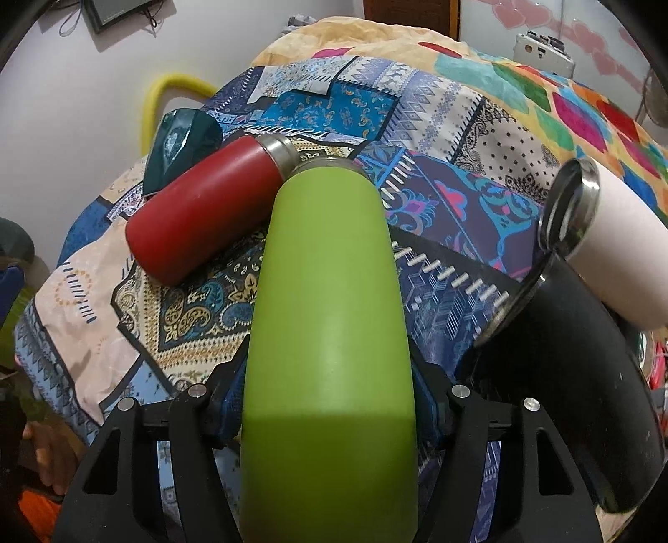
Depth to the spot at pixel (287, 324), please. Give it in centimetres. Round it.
8 cm
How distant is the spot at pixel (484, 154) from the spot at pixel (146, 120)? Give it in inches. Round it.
48 in
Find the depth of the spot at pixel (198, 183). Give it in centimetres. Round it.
14 cm
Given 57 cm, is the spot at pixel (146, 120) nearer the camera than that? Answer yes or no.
no
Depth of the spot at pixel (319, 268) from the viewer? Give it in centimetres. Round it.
9 cm
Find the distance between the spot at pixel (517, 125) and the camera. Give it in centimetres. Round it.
26 cm
